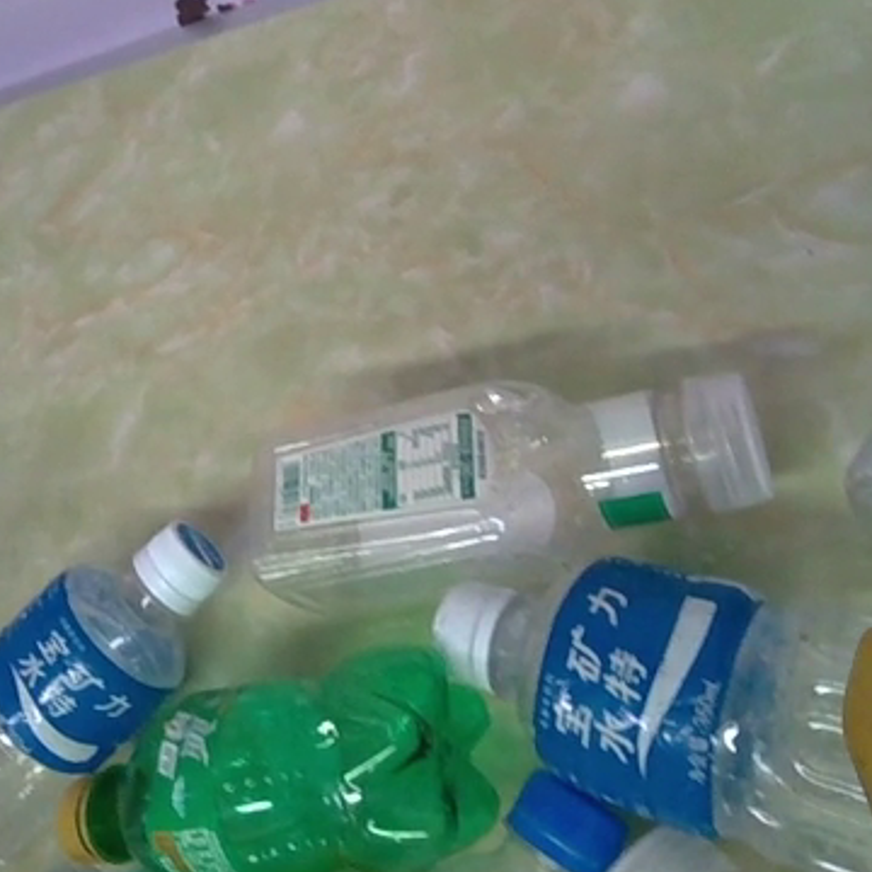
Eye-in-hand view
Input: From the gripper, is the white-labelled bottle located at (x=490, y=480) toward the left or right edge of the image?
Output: right
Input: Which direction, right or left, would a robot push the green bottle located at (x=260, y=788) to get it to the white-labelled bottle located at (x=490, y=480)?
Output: right
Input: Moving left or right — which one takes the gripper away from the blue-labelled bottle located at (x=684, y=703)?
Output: left
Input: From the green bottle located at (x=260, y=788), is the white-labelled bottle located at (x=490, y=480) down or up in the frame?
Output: up
